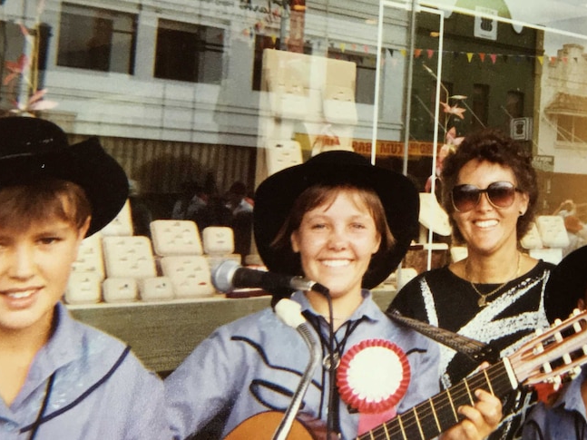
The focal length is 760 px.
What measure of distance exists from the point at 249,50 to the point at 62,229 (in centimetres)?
93

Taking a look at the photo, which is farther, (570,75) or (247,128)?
(570,75)

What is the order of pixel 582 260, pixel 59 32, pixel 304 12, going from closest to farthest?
pixel 59 32 < pixel 304 12 < pixel 582 260

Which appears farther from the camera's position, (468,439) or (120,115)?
(468,439)

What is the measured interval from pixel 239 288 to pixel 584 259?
6.23 feet

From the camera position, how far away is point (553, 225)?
12.2ft

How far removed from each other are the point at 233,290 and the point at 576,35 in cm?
245

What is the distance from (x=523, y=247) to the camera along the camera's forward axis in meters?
3.54

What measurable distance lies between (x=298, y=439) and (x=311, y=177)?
942 millimetres

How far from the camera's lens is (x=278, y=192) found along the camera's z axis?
2.78m

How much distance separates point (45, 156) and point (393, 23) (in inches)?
62.8

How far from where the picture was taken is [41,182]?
2.21 meters

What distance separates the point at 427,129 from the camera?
3.28 m

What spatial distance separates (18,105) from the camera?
222cm

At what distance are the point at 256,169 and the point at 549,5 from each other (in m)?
2.00

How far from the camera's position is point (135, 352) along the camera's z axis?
8.01ft

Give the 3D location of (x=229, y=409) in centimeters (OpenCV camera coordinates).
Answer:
(-22, 66, 263)

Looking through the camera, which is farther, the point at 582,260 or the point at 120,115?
the point at 582,260

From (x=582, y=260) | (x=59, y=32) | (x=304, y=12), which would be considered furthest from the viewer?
(x=582, y=260)

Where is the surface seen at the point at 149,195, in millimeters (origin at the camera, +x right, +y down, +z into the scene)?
(-469, -80, 2477)

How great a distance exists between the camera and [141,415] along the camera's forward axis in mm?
2428

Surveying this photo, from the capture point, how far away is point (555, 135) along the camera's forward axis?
3.78 meters

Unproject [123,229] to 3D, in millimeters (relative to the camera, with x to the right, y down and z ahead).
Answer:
(-541, 32, 2431)
